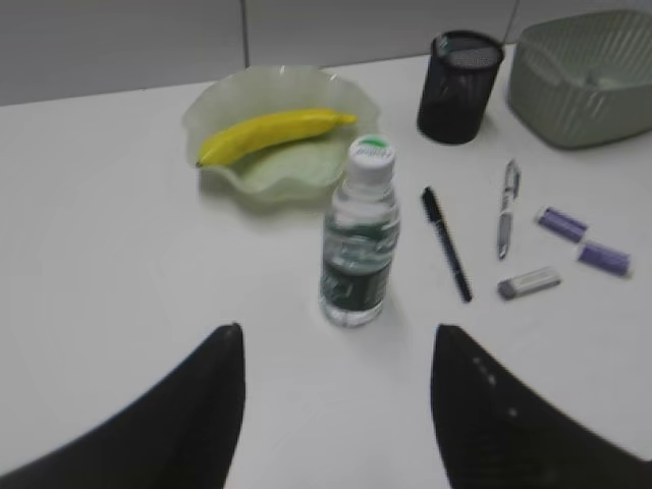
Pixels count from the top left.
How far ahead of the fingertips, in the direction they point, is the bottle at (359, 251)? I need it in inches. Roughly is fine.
about 9 in

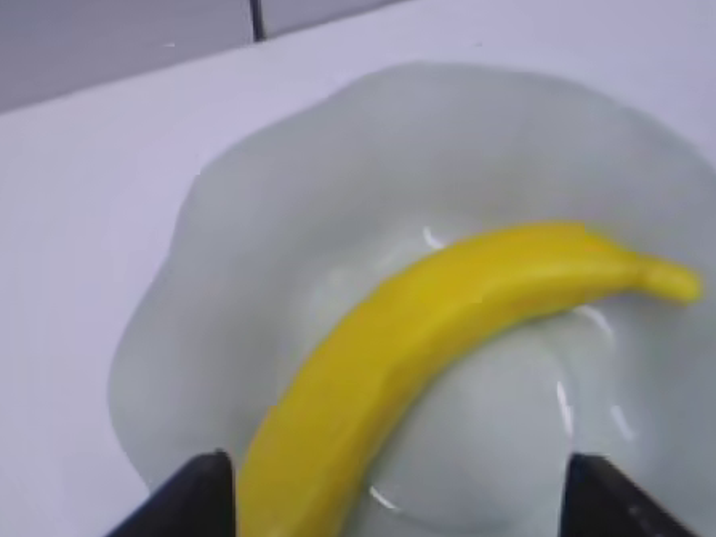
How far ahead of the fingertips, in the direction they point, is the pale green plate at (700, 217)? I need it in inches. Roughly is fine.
about 6 in

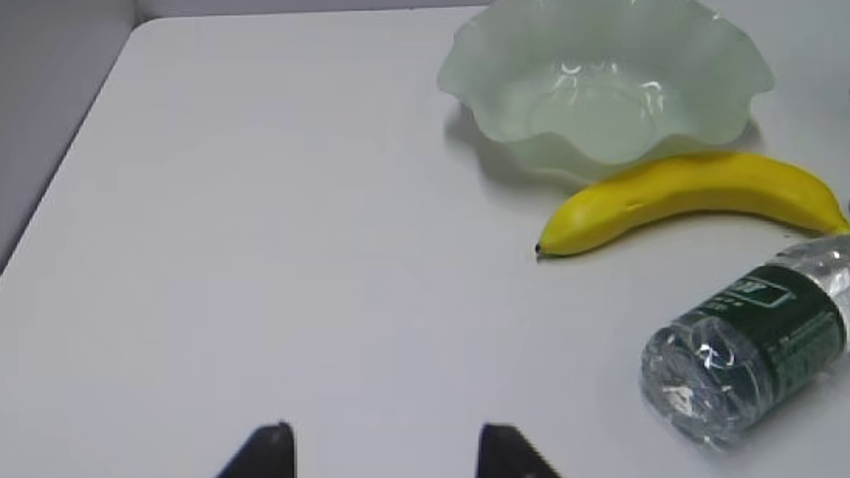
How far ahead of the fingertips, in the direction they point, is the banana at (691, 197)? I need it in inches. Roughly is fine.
about 14 in

